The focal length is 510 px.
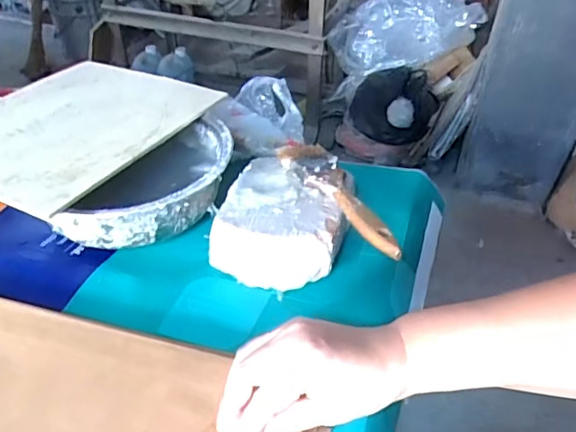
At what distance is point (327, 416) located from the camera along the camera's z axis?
333 mm

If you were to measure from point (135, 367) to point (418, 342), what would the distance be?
0.692ft

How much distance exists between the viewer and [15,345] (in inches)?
16.12

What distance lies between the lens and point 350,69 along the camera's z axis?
2.025 meters

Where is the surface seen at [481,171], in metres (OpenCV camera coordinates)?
(0.595, -0.138, 1.578)

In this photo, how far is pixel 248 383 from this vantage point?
1.102 feet

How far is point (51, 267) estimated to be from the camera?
501mm

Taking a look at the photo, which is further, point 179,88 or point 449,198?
point 449,198

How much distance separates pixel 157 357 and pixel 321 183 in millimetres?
219

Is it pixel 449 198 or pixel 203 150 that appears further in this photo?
pixel 449 198

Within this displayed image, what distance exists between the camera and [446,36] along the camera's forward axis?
191.0 centimetres

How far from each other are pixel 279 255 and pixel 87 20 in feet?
8.339

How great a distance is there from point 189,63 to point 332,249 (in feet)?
6.261

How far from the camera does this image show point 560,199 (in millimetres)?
1428

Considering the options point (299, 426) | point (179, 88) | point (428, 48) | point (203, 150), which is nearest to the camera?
point (299, 426)

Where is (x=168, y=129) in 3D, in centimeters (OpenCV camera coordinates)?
(-13.1, -9.5, 56.1)

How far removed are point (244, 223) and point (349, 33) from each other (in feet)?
5.642

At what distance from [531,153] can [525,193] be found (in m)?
0.125

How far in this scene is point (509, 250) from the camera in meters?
1.464

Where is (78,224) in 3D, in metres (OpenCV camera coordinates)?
(-0.195, 0.008, 0.478)

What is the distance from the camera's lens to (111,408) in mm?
363

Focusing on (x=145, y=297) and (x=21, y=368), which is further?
(x=145, y=297)

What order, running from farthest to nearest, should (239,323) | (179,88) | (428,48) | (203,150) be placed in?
(428,48) → (179,88) → (203,150) → (239,323)
